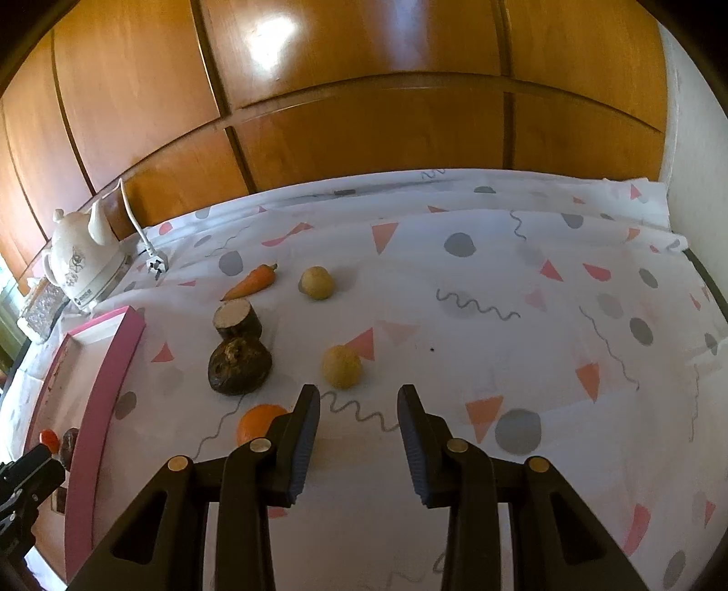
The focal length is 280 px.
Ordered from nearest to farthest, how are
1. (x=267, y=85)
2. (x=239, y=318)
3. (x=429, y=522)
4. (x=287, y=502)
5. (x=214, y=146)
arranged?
1. (x=287, y=502)
2. (x=429, y=522)
3. (x=239, y=318)
4. (x=267, y=85)
5. (x=214, y=146)

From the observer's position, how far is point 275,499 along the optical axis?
62 mm

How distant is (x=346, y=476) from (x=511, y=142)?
0.42 meters

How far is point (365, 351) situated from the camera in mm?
187

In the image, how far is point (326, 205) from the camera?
325 millimetres

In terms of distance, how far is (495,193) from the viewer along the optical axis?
292 mm

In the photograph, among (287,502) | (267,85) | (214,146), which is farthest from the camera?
(214,146)

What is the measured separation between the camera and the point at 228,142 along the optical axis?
31.3cm

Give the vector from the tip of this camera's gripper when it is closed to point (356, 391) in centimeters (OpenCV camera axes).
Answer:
(-0.2, 0.9, 3.9)

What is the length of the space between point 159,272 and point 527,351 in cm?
42.8

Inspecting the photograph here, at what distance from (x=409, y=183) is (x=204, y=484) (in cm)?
36.7

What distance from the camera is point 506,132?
27.8 centimetres

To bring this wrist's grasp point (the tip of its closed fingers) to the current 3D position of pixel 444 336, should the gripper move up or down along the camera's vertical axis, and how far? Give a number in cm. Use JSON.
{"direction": "up", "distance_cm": 2.3}

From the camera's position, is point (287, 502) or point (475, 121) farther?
point (475, 121)

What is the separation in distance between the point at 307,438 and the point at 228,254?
0.24 metres

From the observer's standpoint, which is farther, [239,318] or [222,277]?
[222,277]

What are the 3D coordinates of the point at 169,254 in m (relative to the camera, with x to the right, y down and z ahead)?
(-0.292, -0.097, 0.353)

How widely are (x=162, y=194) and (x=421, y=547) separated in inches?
21.98

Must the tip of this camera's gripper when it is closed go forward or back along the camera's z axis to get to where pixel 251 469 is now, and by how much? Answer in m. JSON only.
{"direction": "back", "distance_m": 0.064}

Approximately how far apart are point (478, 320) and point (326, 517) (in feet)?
0.53

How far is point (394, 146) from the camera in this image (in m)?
0.32

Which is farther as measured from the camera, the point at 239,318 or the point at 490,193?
the point at 490,193

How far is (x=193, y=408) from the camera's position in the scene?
0.17 metres

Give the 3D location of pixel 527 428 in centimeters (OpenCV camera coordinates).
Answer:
(9.6, 6.4, 12.9)

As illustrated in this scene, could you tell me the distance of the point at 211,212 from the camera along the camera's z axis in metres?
0.35

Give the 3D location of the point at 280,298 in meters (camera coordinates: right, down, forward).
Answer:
(-0.067, -0.017, 0.237)

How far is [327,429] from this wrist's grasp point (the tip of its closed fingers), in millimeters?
42
